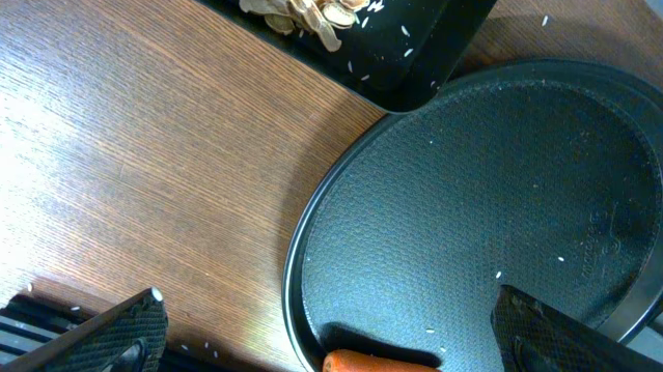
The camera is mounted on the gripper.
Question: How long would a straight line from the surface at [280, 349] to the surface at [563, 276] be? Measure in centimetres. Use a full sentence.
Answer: The surface at [563, 276] lies at a distance from the surface at [280, 349] of about 27.5 centimeters.

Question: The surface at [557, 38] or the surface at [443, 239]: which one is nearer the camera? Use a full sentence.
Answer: For the surface at [557, 38] versus the surface at [443, 239], closer to the camera is the surface at [557, 38].

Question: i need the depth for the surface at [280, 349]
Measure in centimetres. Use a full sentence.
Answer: The camera depth at the surface at [280, 349] is 30.9 centimeters.

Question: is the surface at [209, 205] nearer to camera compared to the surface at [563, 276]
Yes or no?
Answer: Yes

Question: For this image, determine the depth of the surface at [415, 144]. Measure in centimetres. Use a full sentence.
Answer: Looking through the camera, the surface at [415, 144] is about 24.7 centimeters away.

